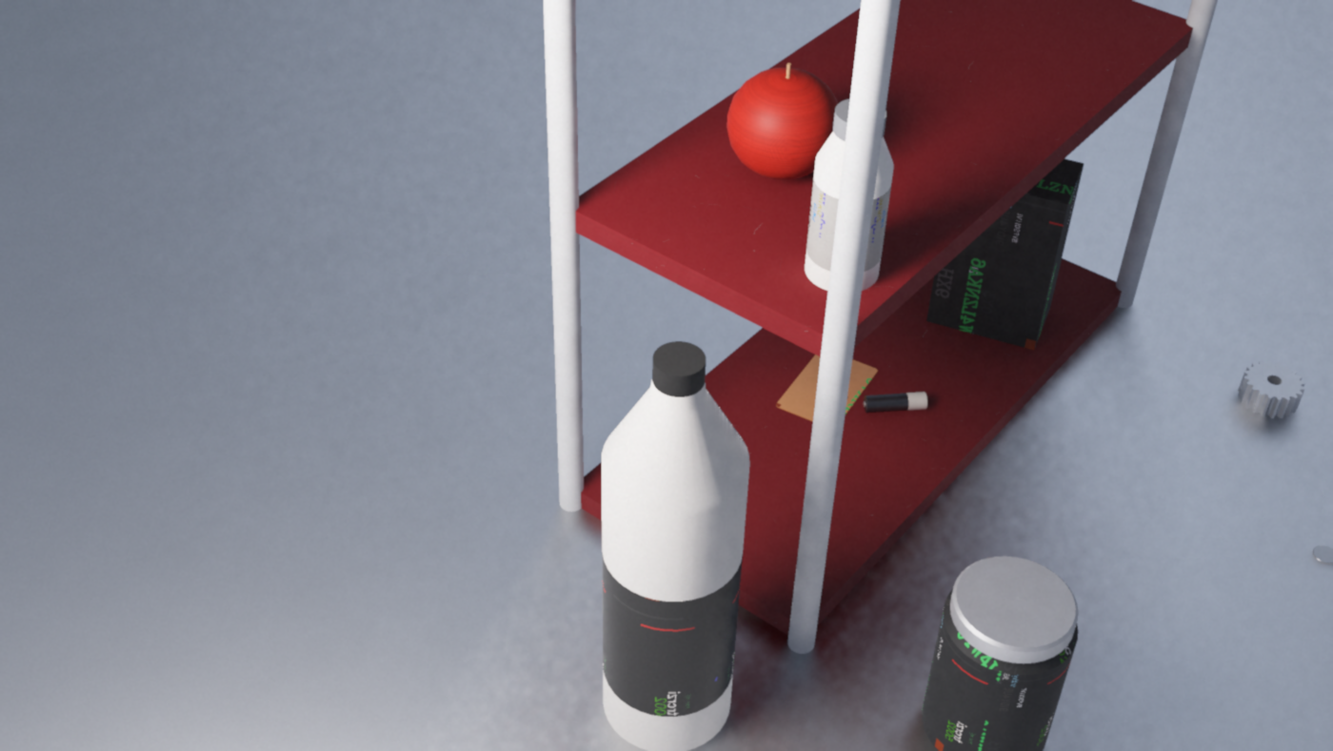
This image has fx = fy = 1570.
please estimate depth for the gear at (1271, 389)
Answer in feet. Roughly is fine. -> From the viewpoint of this photo, the gear at (1271, 389) is 4ft away.
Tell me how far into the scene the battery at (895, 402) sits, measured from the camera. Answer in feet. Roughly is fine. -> Seen from the camera, the battery at (895, 402) lies at a depth of 4ft.
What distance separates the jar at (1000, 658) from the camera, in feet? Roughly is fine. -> The distance between the lens and the jar at (1000, 658) is 3ft.
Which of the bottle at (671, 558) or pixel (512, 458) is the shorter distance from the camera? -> The nearer to the camera, of the bottle at (671, 558) and pixel (512, 458), is the bottle at (671, 558).
